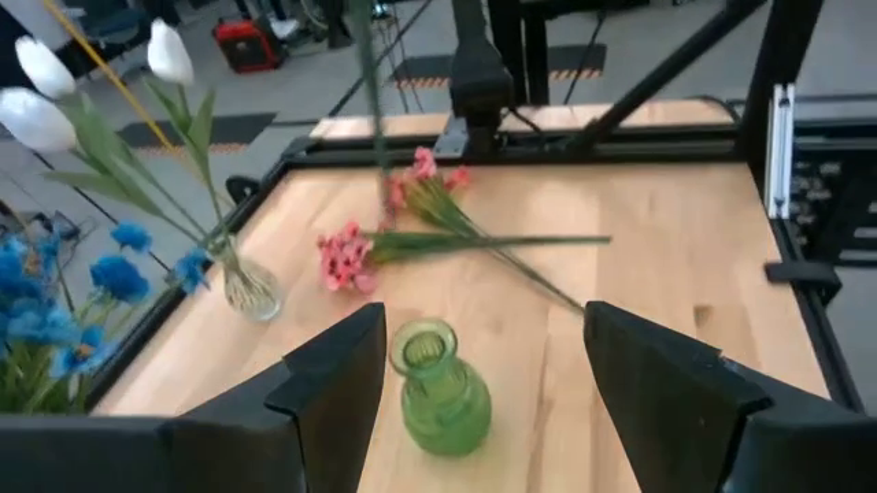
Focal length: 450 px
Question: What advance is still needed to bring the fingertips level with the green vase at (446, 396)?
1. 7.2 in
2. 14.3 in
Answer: 1. 7.2 in

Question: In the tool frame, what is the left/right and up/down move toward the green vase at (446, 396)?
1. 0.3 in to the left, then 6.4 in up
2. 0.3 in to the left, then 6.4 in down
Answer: 2. 0.3 in to the left, then 6.4 in down

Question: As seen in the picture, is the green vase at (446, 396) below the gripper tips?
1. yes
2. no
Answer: 1. yes

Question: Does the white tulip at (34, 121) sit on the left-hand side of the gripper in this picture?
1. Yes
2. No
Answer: 1. Yes

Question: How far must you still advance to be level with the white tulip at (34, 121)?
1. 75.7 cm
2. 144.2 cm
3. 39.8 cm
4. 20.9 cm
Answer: 4. 20.9 cm

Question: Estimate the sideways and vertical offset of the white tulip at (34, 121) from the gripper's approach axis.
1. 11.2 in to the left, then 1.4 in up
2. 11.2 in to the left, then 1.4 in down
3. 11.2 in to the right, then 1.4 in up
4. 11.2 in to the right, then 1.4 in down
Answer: 1. 11.2 in to the left, then 1.4 in up

